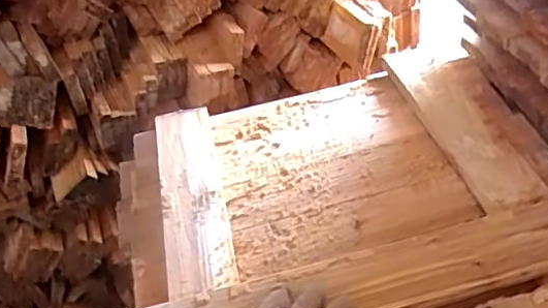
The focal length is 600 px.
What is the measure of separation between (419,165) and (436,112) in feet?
0.31

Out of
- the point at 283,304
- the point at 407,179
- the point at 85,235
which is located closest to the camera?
the point at 283,304

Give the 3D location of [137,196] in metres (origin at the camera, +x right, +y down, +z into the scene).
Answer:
(-0.168, 0.053, 0.743)

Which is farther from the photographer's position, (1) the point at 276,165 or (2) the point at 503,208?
(1) the point at 276,165

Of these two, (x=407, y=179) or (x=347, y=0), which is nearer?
(x=407, y=179)

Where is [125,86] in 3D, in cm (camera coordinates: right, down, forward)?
(-22.5, -10.2, 90.5)

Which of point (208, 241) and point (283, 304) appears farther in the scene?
point (208, 241)

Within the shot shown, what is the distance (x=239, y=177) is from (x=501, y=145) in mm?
314

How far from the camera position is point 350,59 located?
0.91 meters

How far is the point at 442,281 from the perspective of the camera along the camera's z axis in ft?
1.84

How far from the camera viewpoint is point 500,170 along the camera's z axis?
68.6cm

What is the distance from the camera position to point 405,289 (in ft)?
1.83

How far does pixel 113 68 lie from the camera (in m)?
0.90

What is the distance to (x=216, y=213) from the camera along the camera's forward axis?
0.68 m

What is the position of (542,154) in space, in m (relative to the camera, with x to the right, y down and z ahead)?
(0.320, 0.000, 0.718)

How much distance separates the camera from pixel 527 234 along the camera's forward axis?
1.926ft

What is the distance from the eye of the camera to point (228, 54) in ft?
2.97

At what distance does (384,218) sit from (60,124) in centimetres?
50.3

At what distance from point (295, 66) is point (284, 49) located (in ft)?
0.15

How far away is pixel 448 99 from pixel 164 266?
424 mm

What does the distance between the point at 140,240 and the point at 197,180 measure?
0.325 ft

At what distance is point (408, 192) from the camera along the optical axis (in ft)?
2.29

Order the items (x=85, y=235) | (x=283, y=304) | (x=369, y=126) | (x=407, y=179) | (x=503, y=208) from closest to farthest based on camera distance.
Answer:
1. (x=283, y=304)
2. (x=503, y=208)
3. (x=407, y=179)
4. (x=369, y=126)
5. (x=85, y=235)
